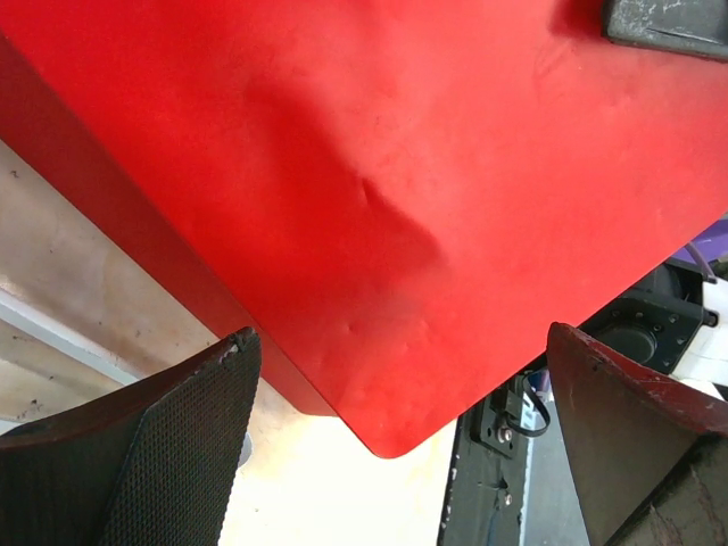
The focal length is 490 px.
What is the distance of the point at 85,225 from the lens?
182 mm

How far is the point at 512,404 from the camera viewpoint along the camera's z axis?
1.278ft

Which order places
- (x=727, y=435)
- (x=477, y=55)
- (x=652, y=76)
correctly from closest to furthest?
(x=727, y=435), (x=477, y=55), (x=652, y=76)

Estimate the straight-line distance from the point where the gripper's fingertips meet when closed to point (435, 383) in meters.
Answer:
0.05

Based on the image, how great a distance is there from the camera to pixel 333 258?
0.514 feet

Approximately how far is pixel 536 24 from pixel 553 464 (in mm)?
445

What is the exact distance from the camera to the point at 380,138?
0.480 ft

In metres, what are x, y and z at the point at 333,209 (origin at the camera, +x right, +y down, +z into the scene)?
(-0.009, -0.019, 0.151)

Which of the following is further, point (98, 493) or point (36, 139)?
point (36, 139)

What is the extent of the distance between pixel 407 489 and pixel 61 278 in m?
0.23

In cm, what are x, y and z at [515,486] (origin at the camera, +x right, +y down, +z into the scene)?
(12.8, 17.9, 40.1)

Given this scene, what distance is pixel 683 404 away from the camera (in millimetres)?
81

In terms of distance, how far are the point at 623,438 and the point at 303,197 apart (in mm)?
104

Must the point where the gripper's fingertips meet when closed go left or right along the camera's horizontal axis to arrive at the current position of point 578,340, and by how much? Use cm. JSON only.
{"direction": "right", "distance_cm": 4.2}

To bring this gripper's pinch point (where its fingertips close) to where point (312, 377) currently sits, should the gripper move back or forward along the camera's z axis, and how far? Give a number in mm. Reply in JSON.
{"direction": "forward", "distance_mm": 22}

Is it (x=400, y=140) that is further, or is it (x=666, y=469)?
(x=400, y=140)

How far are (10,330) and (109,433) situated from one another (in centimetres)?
11.3

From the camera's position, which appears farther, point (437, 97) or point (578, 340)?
point (437, 97)

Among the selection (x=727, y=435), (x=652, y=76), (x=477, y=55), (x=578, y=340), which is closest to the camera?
(x=727, y=435)

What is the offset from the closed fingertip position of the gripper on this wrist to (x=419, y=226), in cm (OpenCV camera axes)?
(0.6, -3.4, 1.1)

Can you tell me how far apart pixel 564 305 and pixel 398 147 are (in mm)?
97

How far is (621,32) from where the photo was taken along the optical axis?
14.5cm

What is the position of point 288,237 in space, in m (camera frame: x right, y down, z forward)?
(-0.022, -0.011, 0.151)

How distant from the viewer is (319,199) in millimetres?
149

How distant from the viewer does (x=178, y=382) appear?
3.91 inches

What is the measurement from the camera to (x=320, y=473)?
0.827 ft

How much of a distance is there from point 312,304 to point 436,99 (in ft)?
0.24
